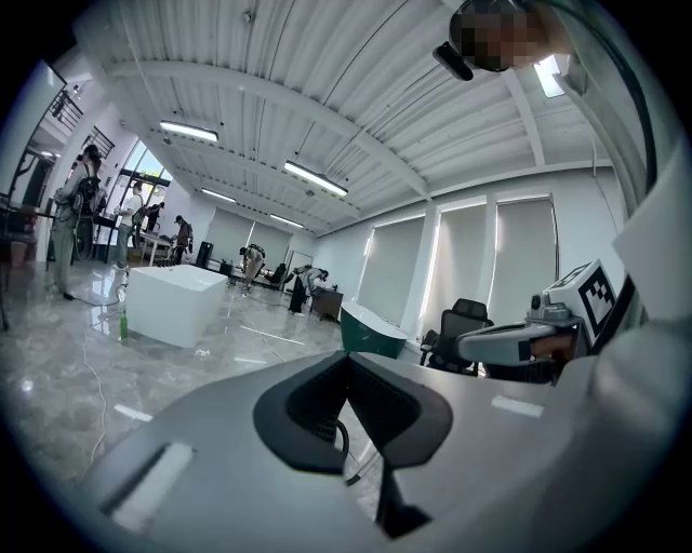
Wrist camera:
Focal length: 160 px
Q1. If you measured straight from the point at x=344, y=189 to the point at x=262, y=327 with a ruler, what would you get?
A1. roughly 2.66 m

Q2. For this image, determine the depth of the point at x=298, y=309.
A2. 3.70 m.

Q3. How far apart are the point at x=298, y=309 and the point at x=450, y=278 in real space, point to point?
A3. approx 3.15 m

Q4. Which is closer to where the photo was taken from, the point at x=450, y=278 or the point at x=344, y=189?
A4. The point at x=450, y=278 is in front.

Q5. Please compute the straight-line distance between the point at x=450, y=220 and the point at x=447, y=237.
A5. It's about 0.28 m.

